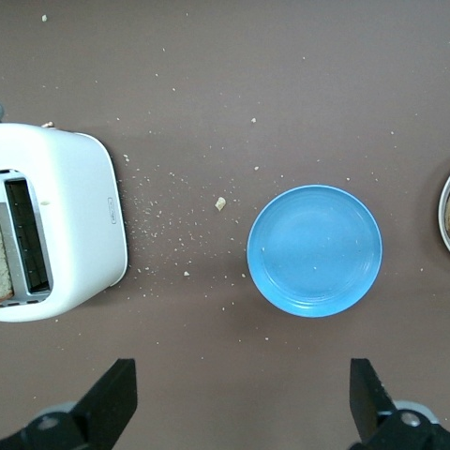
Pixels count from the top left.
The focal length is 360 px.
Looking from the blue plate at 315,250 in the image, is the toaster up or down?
up
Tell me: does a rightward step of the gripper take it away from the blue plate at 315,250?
nope
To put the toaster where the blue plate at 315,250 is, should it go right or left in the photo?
right
